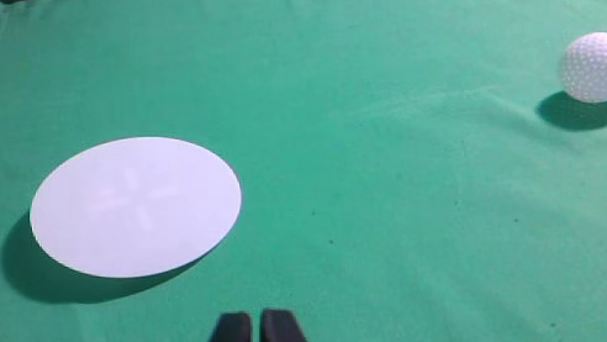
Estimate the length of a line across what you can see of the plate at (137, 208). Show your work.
Physical size ≈ 9.9 cm
Edges: (31, 207), (241, 207)
Size in the image = 241 − 31 = 210 px
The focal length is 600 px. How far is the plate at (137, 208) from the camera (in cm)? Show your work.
Distance from the camera = focal length × physical size ÷ size in the image = 600 × 9.9 ÷ 210 = 28.3 cm
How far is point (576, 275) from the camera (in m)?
0.233
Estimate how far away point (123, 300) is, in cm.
25.2
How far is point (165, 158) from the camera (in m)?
0.305
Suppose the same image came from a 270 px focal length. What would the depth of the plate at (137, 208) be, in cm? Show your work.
Distance from the camera = focal length × physical size ÷ size in the image = 270 × 9.9 ÷ 210 = 12.7 cm
